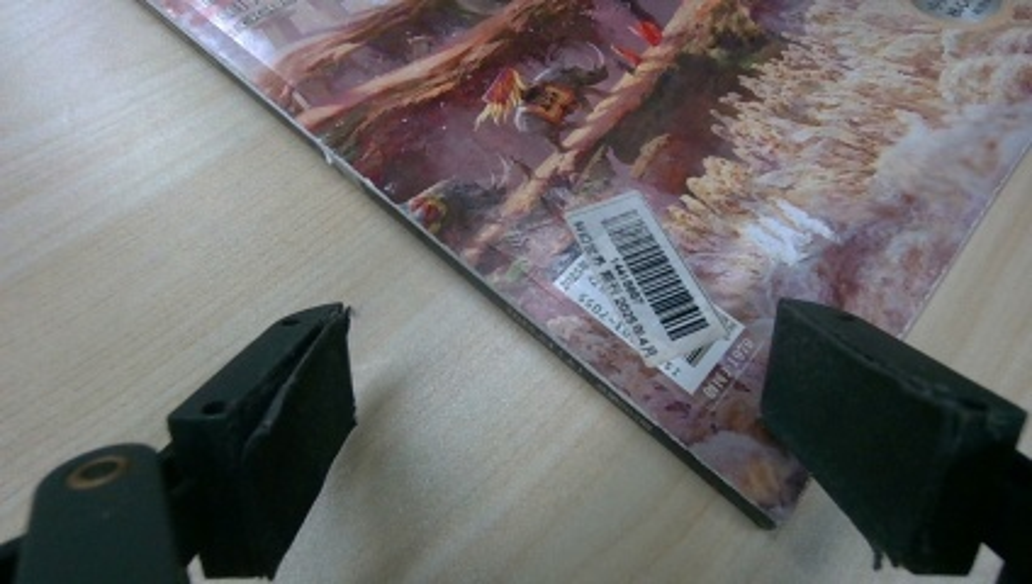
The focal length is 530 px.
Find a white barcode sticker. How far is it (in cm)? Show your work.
Position in the image: (651, 285)
Endpoints: (603, 202), (688, 353)
Apparent size = sqrt((688 - 603)^2 + (353 - 202)^2) = 173 px
Actual size: about 3.9 cm
Depth = focal length * actual size / apparent size = 530 * 3.9 / 173 = 11.9 cm
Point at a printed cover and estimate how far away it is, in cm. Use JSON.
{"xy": [806, 127], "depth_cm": 13.4}
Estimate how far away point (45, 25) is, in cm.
16.3
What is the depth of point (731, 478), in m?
0.10
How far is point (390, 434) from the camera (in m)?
0.10
